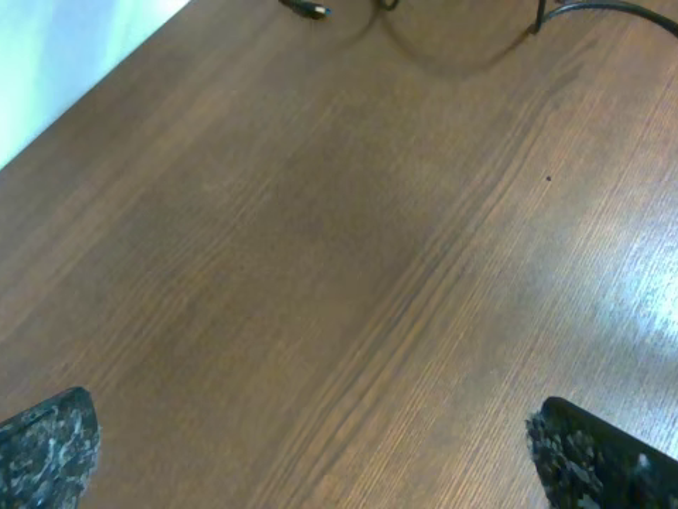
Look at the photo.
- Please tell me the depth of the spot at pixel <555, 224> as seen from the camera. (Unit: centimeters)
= 36.8
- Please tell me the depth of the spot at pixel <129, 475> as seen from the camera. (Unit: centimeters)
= 30.3
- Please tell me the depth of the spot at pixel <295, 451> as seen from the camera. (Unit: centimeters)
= 30.4
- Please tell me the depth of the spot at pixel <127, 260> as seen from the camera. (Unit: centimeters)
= 37.8
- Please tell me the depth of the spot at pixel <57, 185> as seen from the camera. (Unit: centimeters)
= 42.0
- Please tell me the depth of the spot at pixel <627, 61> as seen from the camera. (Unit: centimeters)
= 44.1
